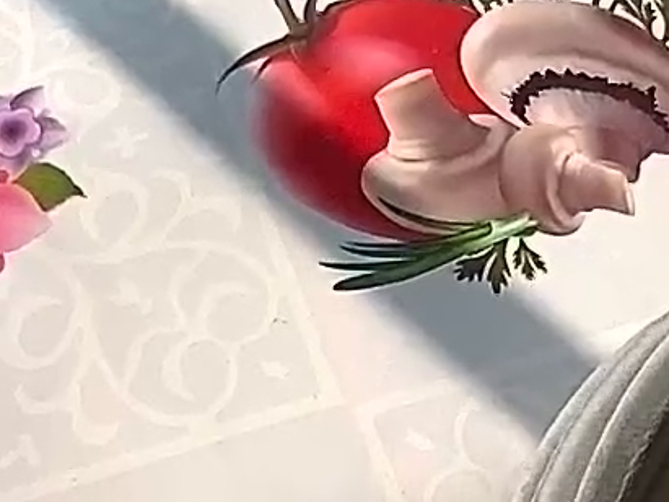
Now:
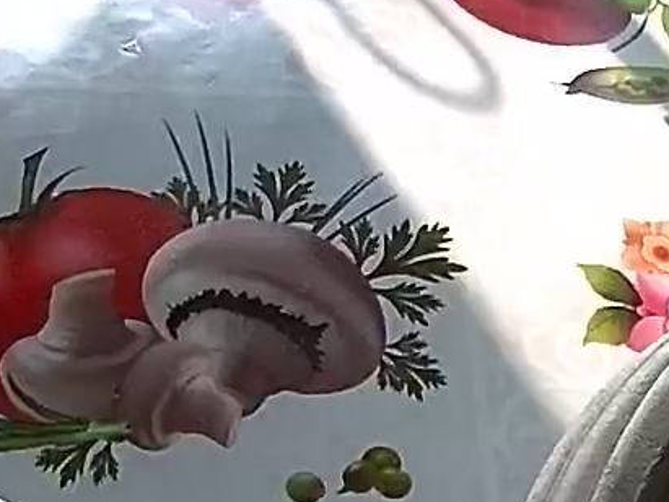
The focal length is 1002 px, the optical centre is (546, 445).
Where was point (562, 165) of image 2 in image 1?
out of view
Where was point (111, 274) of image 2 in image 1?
out of view
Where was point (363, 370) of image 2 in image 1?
out of view
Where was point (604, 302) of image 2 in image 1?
out of view
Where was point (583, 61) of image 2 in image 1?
out of view
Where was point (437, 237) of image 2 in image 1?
out of view
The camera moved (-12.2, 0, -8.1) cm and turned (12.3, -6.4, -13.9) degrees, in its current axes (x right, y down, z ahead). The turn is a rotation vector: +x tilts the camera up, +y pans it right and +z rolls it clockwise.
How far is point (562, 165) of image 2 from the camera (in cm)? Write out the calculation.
In image 1: out of view, so can't triangulate
Depth by eye ≈ 26.8 cm
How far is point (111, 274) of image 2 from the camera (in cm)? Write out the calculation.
In image 1: out of view, so can't triangulate
Depth by eye ≈ 20.9 cm
